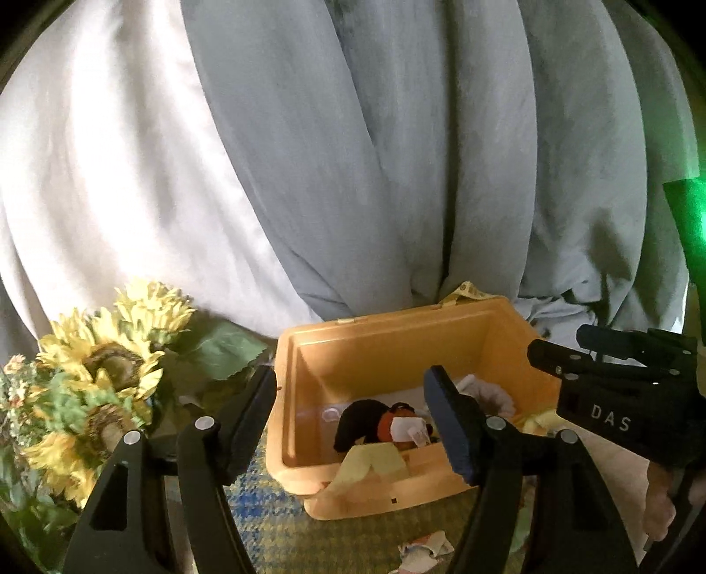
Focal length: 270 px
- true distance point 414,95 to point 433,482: 391 millimeters
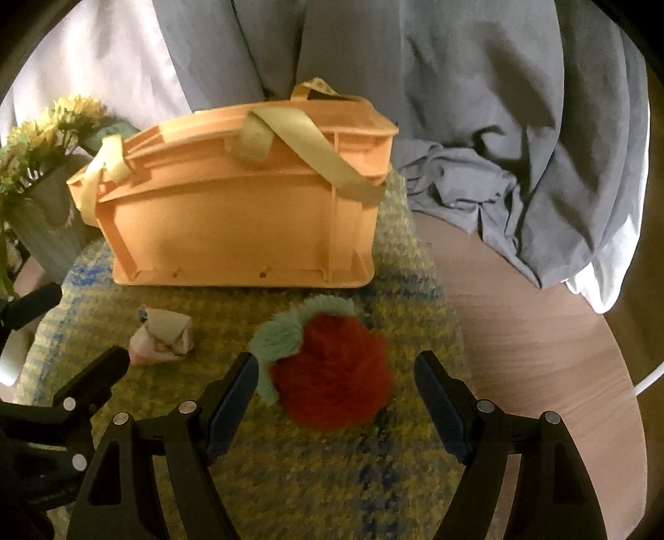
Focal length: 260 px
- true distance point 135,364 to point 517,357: 334 millimeters
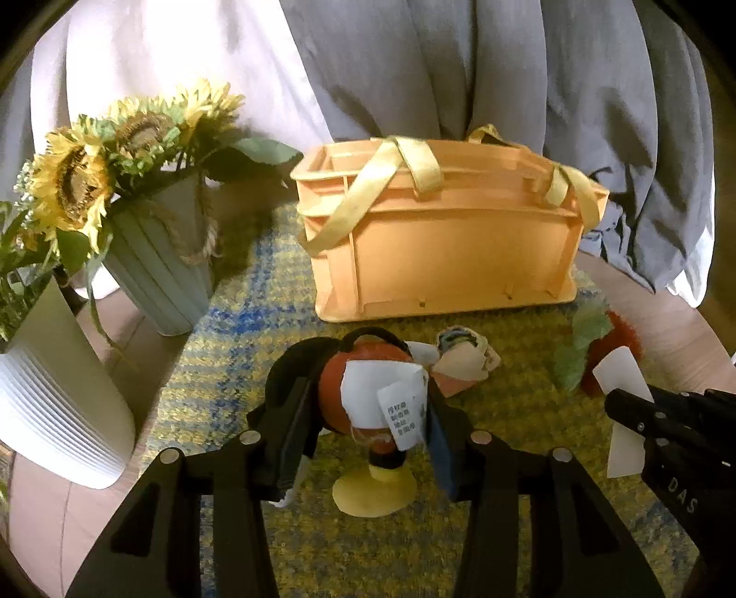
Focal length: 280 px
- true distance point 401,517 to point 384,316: 168 millimeters
